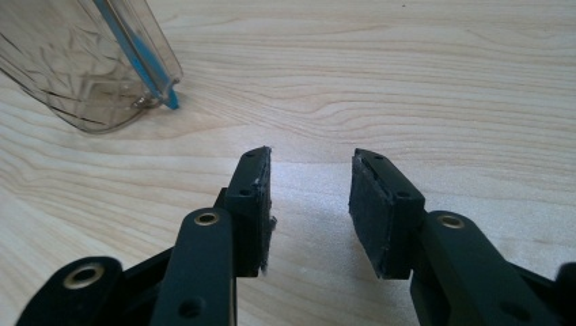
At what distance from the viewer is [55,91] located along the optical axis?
6.14 inches

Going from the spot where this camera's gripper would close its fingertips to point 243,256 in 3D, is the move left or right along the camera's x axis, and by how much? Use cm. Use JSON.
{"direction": "left", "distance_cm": 2.0}

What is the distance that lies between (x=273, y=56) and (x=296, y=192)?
10.3 cm

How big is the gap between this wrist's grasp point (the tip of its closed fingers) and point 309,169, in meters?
0.028

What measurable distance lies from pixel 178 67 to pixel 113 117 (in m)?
0.052

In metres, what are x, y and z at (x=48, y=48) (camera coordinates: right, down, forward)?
(-0.113, -0.054, 0.139)

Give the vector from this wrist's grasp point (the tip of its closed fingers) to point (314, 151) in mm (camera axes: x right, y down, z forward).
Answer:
(4, -12, 32)

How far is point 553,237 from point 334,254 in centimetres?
7.7

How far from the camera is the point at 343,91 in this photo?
0.533ft

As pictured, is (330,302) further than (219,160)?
No

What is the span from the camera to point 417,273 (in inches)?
2.83

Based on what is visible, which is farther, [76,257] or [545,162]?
[76,257]

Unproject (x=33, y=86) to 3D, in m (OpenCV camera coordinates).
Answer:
(-0.133, -0.040, 0.154)

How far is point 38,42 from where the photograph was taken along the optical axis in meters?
0.136

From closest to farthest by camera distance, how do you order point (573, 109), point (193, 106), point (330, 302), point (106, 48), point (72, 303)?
point (72, 303)
point (330, 302)
point (573, 109)
point (106, 48)
point (193, 106)

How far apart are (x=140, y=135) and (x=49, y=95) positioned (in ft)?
0.159

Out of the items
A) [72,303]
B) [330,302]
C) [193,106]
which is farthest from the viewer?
[193,106]

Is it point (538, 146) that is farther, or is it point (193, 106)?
point (193, 106)

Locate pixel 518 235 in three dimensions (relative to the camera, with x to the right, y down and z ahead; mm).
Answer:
(83, 26, 106)

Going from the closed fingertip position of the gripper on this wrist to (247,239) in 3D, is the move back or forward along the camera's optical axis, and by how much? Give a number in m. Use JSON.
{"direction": "back", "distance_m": 0.035}

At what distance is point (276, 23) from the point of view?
0.214 metres

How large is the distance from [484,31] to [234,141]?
6.01 inches

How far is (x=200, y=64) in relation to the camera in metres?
0.207

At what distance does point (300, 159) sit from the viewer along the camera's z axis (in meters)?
0.144

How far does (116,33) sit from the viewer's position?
0.135 metres

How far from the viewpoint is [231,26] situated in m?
0.226

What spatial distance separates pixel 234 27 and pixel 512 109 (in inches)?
7.36
